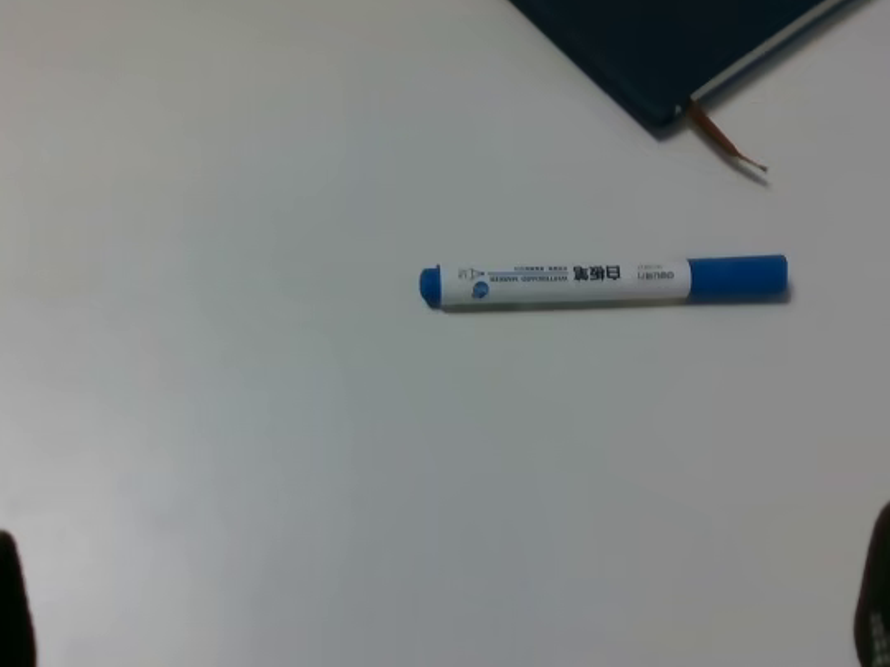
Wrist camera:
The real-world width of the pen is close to 1.6cm.
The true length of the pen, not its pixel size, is 14.2cm.
